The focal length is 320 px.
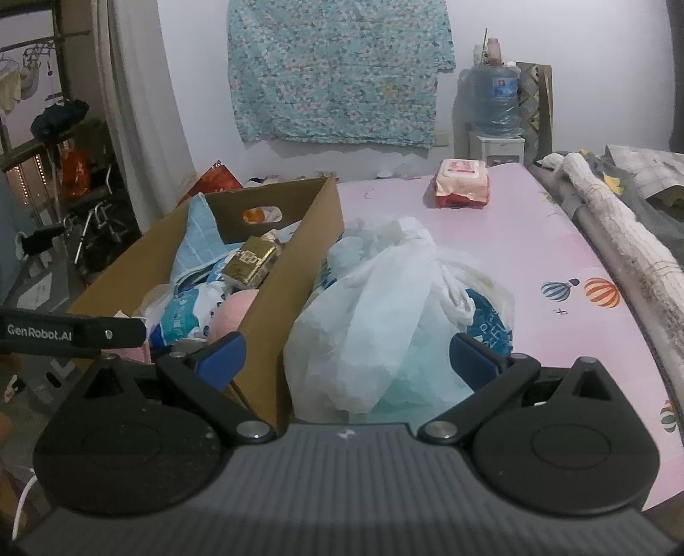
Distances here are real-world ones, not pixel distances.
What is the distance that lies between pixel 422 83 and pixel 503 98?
1.473 feet

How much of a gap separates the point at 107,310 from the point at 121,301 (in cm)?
3.2

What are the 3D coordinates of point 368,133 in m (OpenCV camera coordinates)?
(0.113, -0.744, 1.638)

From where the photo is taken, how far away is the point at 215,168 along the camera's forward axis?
1709mm

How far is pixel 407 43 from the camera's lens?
1362 millimetres

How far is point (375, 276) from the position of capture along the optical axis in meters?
0.247

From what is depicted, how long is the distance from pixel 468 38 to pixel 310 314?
1.804m

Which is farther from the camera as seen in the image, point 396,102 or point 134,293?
point 396,102

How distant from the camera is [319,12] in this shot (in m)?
1.276

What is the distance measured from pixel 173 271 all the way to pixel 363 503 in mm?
506

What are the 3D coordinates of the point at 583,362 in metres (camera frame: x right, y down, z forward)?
(0.075, 0.029, 0.078)

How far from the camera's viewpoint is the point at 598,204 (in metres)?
0.431

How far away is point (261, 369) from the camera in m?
0.233

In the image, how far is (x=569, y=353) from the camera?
291mm

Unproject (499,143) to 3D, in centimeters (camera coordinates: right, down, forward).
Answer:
(81.8, -68.0, 149.6)

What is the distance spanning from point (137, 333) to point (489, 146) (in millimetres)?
1725

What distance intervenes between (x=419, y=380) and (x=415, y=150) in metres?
1.694

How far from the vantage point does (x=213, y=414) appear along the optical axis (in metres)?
0.062

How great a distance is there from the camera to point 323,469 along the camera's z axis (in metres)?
0.048

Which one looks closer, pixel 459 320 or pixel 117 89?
pixel 459 320

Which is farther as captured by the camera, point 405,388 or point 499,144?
point 499,144

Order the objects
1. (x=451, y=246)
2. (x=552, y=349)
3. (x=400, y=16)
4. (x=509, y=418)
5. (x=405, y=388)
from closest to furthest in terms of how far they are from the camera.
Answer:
(x=509, y=418), (x=405, y=388), (x=552, y=349), (x=451, y=246), (x=400, y=16)

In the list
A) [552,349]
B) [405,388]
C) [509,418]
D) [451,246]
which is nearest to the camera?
[509,418]
